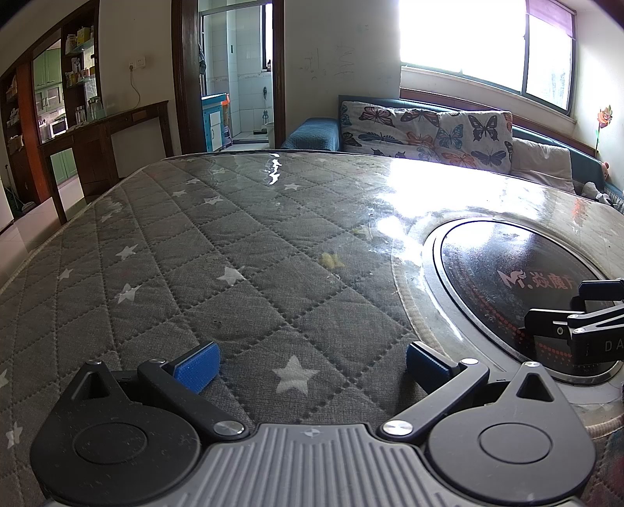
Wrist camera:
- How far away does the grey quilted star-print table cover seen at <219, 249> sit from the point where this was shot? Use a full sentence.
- From the look of it, the grey quilted star-print table cover seen at <219, 249> is 24.9cm from the camera.
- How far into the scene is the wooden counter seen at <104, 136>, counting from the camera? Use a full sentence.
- From the lens, the wooden counter seen at <104, 136> is about 130.4cm away.
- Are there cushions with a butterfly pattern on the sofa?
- Yes, there are
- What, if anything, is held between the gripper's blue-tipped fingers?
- Nothing
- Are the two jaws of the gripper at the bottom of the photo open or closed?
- Open
